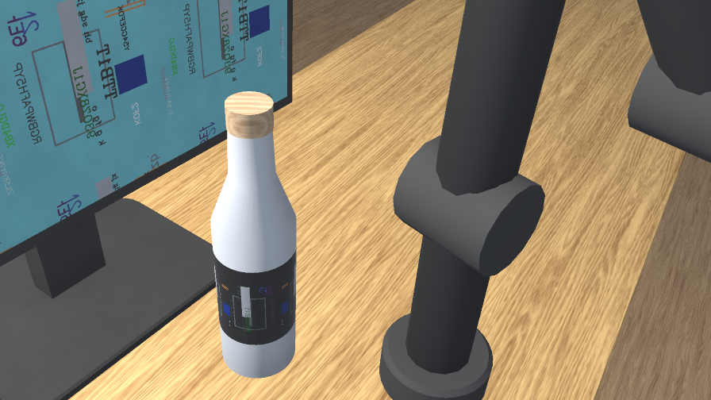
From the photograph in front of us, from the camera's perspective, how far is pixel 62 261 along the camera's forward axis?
556 millimetres

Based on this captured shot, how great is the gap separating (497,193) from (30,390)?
37.1 centimetres

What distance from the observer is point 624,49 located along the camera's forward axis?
1096mm

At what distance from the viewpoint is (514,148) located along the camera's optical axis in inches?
14.96

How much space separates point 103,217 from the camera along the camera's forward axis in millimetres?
654

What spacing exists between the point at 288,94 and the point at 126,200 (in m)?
0.203

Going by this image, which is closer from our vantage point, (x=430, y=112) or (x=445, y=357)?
(x=445, y=357)

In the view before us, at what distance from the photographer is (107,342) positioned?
1.740 ft

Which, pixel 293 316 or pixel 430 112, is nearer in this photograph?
pixel 293 316

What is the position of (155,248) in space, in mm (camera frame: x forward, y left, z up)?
(623, 190, -45)

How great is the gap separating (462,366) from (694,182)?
6.446ft

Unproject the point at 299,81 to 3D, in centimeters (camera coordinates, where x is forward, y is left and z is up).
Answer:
(93.4, 7.9, 16.8)

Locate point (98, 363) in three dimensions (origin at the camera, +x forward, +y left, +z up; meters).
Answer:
(0.514, 0.200, -0.127)

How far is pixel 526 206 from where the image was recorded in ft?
1.330

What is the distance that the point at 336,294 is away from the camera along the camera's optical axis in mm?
602

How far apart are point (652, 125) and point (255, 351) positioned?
31.9cm

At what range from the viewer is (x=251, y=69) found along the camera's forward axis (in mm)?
646

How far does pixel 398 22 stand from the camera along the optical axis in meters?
1.130

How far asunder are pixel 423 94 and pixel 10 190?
0.583 meters

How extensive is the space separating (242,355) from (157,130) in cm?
21.0
